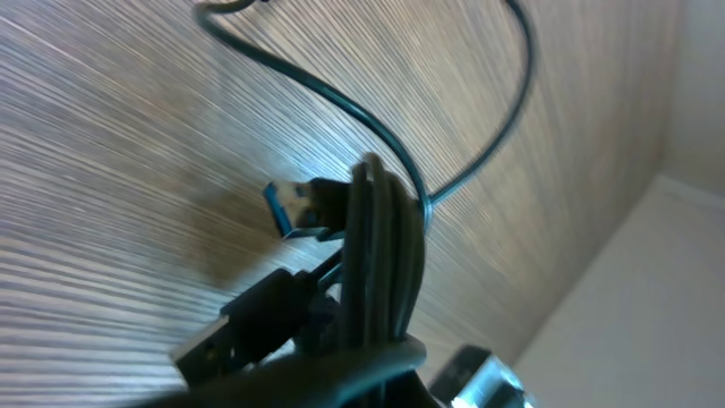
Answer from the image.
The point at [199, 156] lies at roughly 18.0 centimeters from the camera.
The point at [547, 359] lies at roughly 78.0 centimeters from the camera.
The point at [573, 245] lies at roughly 63.4 centimeters from the camera.
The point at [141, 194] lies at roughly 17.1 centimeters from the camera.
